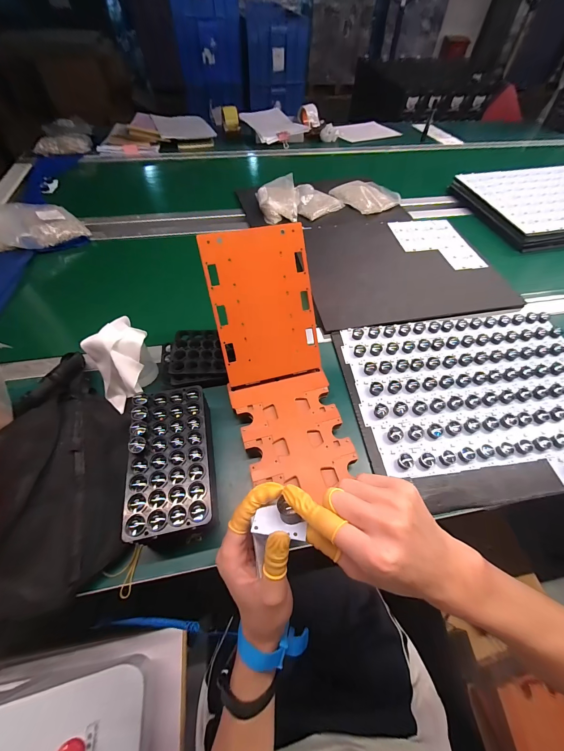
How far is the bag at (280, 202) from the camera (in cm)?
84.8
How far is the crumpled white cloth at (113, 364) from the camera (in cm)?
46.3
